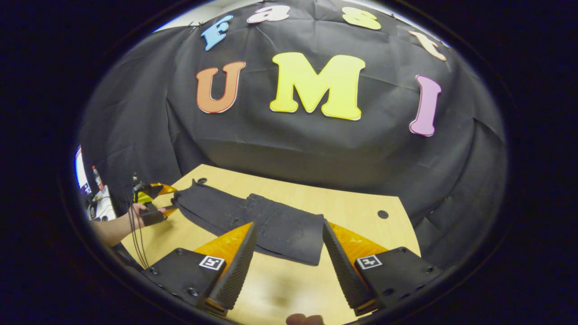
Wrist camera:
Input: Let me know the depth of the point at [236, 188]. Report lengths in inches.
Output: 26.0 in.
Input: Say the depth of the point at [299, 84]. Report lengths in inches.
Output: 19.7 in.
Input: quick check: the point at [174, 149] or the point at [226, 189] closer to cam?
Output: The point at [226, 189].
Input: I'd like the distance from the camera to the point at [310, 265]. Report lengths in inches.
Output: 12.7 in.
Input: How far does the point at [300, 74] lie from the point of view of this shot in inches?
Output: 18.8 in.
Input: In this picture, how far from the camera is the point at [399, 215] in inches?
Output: 19.1 in.
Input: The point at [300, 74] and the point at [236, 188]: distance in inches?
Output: 25.4 in.
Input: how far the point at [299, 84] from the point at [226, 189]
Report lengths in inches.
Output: 24.6 in.
